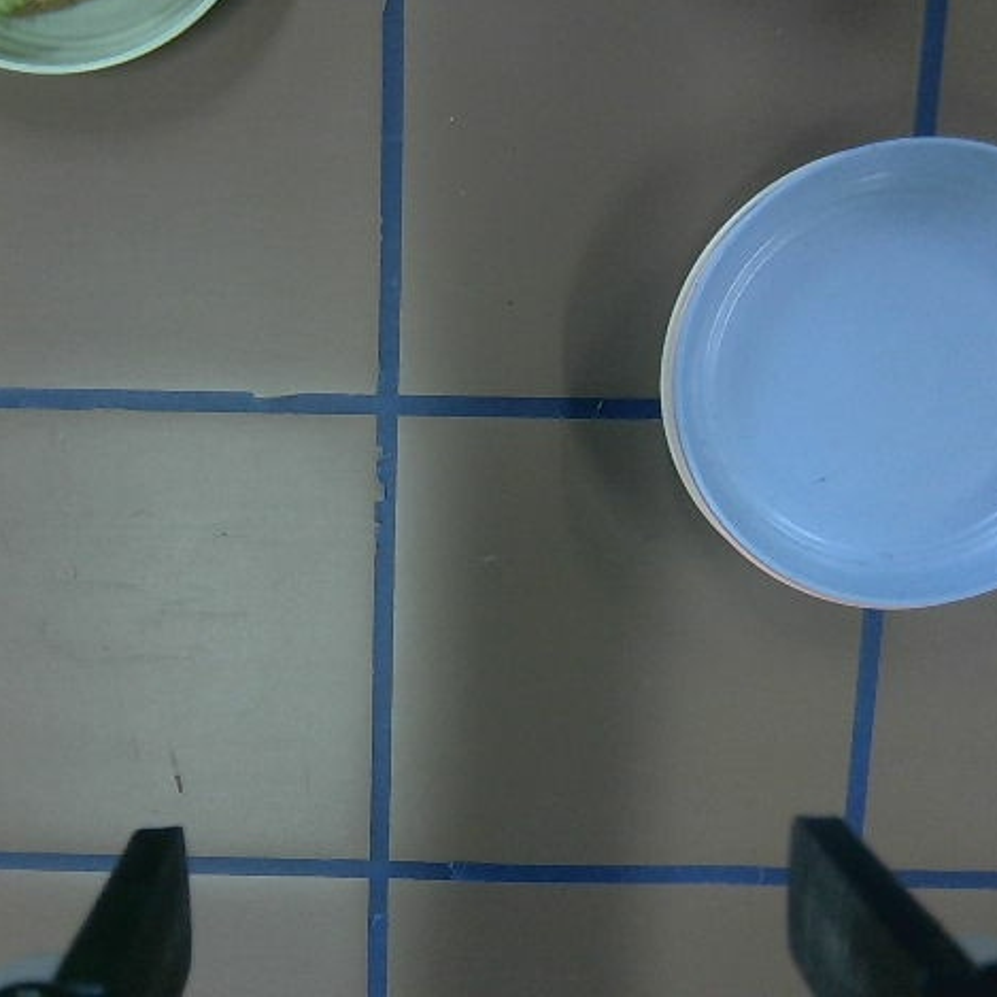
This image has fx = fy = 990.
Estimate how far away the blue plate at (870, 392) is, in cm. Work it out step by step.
Actual size ~ 20.3 cm
Edge pixels: (870, 145), (870, 604)
Size in the image = 604 - 145 = 459 px
Depth = focal length * actual size / size in the image = 990 * 20.3 / 459 = 43.8 cm
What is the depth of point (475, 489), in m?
0.478
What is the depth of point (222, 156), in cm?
45.6
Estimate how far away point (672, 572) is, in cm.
48.4
